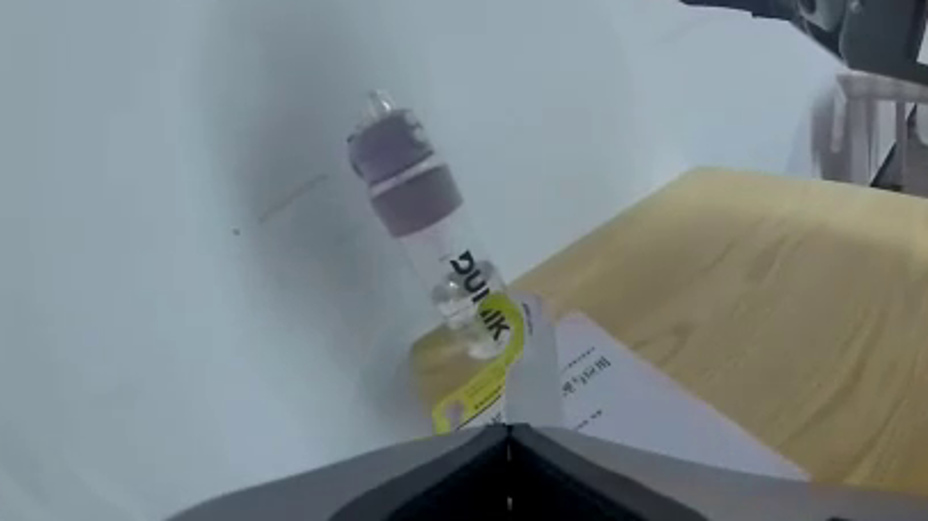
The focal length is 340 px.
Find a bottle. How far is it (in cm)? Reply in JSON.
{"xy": [392, 154], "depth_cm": 29.3}
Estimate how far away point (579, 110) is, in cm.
48.6
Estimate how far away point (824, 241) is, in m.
0.313
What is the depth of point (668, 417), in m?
0.236
